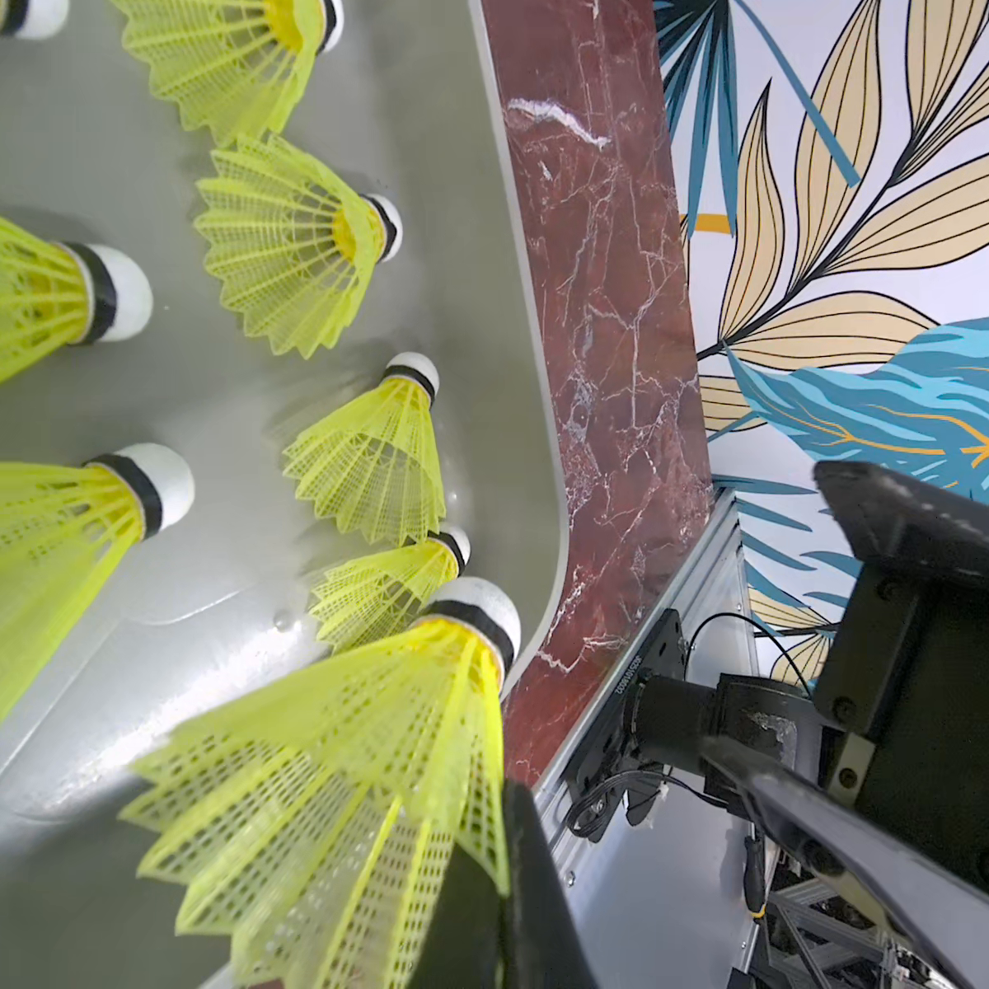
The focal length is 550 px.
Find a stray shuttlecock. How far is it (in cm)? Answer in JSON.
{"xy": [297, 235], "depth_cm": 22.2}
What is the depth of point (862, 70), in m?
0.459
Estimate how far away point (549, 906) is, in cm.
6.7
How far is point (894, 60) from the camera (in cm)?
44.6
